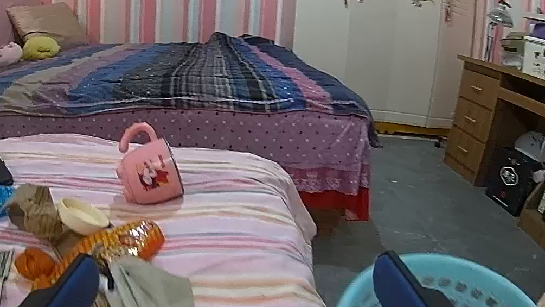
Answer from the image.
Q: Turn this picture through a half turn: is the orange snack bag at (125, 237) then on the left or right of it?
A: Right
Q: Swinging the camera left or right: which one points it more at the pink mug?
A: Left
